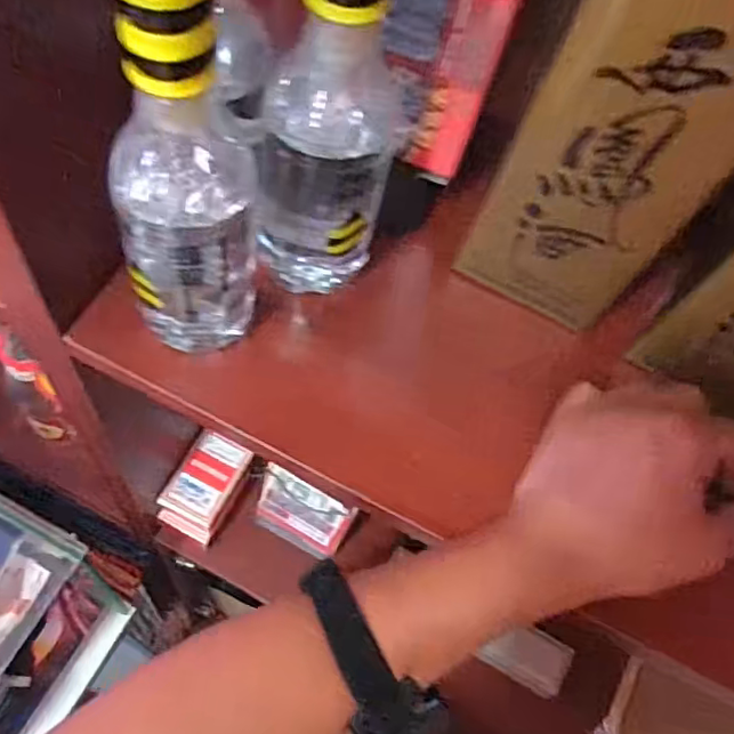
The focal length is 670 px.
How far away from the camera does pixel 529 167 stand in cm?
36.3

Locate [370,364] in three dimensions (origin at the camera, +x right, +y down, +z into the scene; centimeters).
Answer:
(-0.1, 0.3, 41.5)

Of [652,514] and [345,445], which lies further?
[345,445]

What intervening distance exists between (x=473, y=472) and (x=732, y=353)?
0.143 metres

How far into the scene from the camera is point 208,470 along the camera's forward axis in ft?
2.290

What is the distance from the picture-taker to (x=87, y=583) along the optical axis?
693mm

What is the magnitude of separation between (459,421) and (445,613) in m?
0.140

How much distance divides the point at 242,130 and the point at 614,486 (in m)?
0.233

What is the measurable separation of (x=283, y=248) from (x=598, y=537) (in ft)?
0.730

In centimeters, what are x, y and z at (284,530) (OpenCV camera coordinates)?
(-9.7, 19.1, 73.1)

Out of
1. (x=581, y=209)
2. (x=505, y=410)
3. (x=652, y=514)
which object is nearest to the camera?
(x=652, y=514)

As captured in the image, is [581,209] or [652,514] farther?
[581,209]

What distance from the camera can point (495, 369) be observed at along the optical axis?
1.364ft

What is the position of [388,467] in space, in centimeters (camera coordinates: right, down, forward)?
(1.0, 6.3, 39.5)

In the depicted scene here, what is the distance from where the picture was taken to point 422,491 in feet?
1.278

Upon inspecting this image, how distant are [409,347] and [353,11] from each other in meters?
0.185

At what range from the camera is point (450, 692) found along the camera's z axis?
119.6 cm

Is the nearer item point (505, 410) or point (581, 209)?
point (581, 209)

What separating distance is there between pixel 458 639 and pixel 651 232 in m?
0.219

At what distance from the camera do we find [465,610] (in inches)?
11.34

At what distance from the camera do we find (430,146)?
417 millimetres

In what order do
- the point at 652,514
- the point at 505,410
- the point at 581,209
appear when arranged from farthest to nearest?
the point at 505,410, the point at 581,209, the point at 652,514

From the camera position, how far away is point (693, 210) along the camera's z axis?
348 mm
